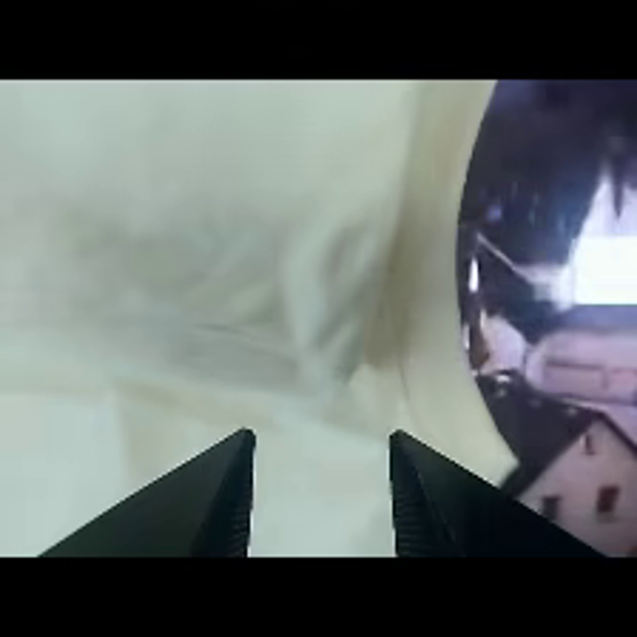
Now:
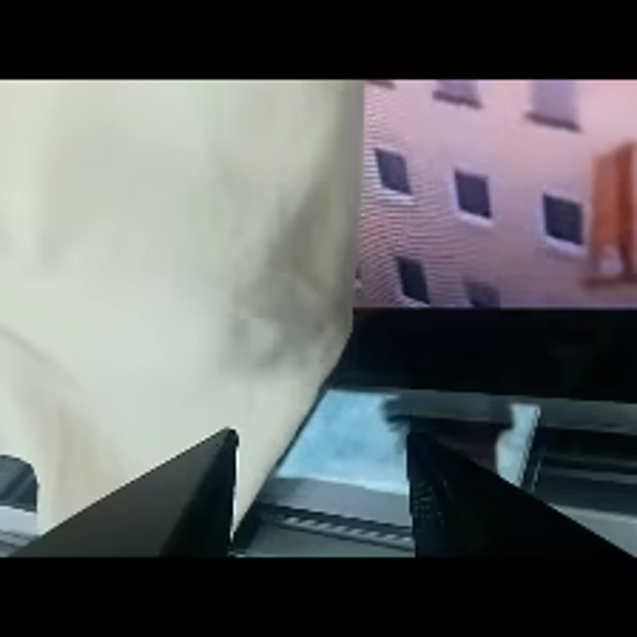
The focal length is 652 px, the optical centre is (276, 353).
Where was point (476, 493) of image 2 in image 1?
on the gripper
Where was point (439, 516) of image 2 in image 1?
on the gripper
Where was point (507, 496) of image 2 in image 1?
on the gripper
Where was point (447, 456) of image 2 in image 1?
on the gripper
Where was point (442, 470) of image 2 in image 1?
on the gripper
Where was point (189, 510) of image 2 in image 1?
on the gripper
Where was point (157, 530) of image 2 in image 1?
on the gripper
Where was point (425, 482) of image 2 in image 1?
on the gripper
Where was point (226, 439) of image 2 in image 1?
on the gripper
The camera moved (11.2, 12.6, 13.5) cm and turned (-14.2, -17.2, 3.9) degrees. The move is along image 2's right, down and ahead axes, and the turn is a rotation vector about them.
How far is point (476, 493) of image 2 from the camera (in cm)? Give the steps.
Same point in image 1: it moves with the camera, so can't triangulate
Depth ≈ 12.5 cm
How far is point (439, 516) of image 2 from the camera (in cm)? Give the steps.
Same point in image 1: it moves with the camera, so can't triangulate
Depth ≈ 14.0 cm
